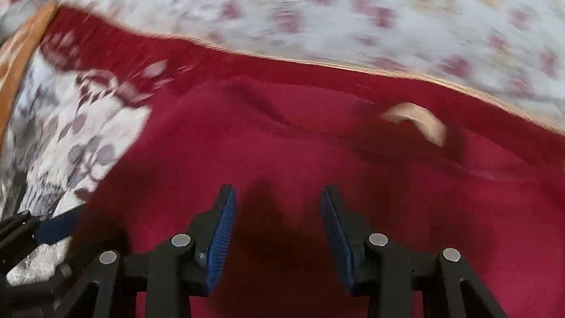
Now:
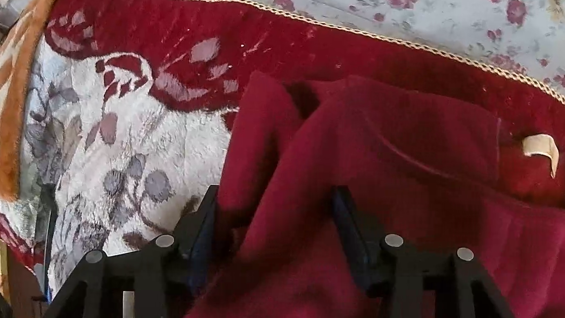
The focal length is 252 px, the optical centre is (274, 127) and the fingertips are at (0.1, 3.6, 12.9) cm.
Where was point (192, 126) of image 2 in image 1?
[138, 115]
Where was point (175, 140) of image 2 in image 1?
[124, 125]
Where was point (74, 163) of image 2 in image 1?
[47, 151]
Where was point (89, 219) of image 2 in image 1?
[51, 181]
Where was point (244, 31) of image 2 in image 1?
[185, 57]
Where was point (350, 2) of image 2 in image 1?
[256, 32]
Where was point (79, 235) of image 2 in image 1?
[41, 197]
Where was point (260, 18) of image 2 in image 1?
[197, 49]
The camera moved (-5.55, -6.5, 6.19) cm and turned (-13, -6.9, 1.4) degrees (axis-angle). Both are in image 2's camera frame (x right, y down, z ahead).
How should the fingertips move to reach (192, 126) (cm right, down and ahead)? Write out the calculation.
In image 1: (138, 115)
Lens distortion: significant, but it mostly cancels in the depth
With the camera's turn undone = (138, 115) rotated by (13, 6.9, -1.4) degrees = (170, 61)
Parallax in y = 61 - 126 = -65 px
Pixels from centre = 61 - 127 = -66 px
Depth = (focal length · move down - pixels from centre · move ahead) / parallax = (252 · (-6.5) - (-66) · 6.19) / (-65) = (-1638 - (-408.54)) / (-65) = -1229.46 / (-65) = 18.9 cm
Right of the camera ≈ -6.4 cm
Down from the camera ≈ -0.1 cm
Offset = (right, down, depth) - fingertips = (-6.4, -0.1, 18.9) - (0.1, 3.6, 12.9) = (-6.5, -3.7, 6.0) cm
Between the fingers? no
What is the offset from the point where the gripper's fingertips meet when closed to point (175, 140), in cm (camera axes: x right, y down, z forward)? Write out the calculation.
In image 1: (124, 125)
Lens distortion: significant, but it mostly cancels in the depth
With the camera's turn undone = (124, 125) rotated by (13, 6.9, -1.4) degrees = (159, 72)
Parallax in y = 72 - 140 = -68 px
Pixels from centre = 72 - 127 = -55 px
Depth = (focal length · move down - pixels from centre · move ahead) / parallax = (252 · (-6.5) - (-55) · 6.19) / (-68) = (-1638 - (-340.45)) / (-68) = -1297.55 / (-68) = 19.1 cm
Right of the camera ≈ -7.9 cm
Down from the camera ≈ 1.0 cm
Offset = (right, down, depth) - fingertips = (-7.9, 1.0, 19.1) - (0.1, 3.6, 12.9) = (-8.0, -2.6, 6.2) cm
Between the fingers? no
